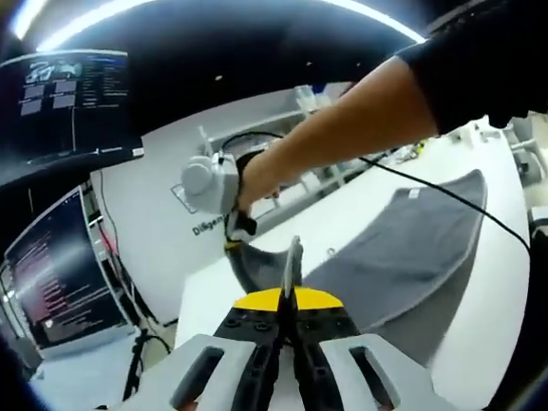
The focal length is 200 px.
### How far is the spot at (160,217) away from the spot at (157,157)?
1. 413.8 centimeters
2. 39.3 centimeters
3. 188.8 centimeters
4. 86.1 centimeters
4

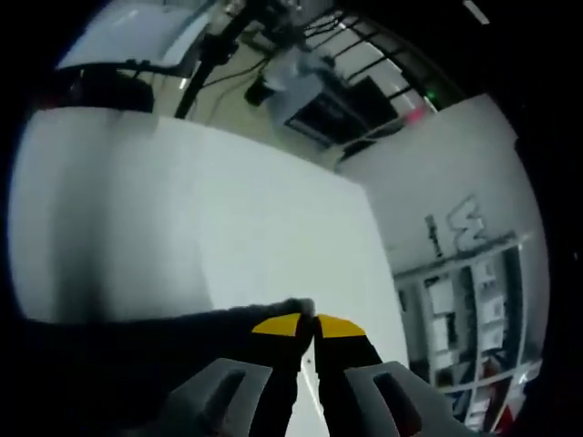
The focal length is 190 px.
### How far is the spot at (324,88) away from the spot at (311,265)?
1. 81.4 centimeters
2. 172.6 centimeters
2

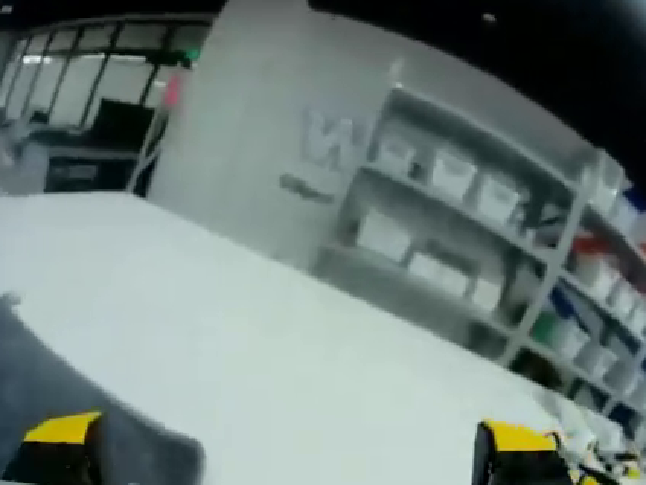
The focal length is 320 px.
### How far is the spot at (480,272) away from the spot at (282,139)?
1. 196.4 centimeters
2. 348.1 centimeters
1

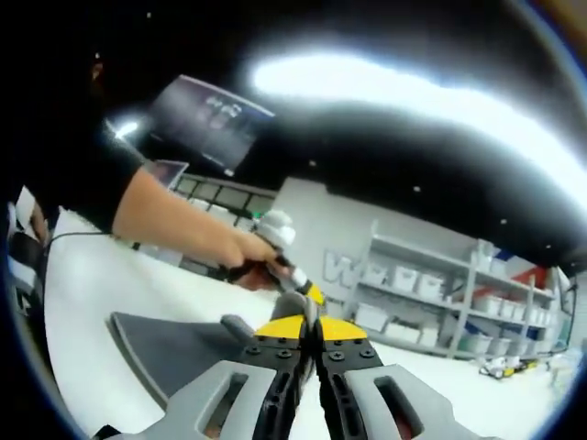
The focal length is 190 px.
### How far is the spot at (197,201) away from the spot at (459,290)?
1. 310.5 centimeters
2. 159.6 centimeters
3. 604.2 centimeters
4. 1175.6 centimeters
3

